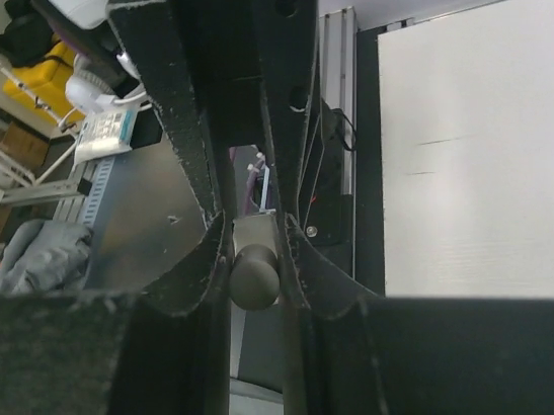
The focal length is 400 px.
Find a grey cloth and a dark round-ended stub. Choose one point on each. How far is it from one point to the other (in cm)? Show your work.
Grey cloth: pixel (47, 255), depth ≈ 59.9 cm
Dark round-ended stub: pixel (253, 277), depth ≈ 11.7 cm
Difference in the image plane ≈ 33.6 cm
Depth difference = 59.9 − 11.7 = 48.2 cm
Straight-line distance = √(difference in the image plane² + depth difference²) = √(33.6² + 48.2²) = 58.8 cm
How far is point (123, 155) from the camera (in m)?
0.751
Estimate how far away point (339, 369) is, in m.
0.042
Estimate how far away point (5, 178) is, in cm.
235.0
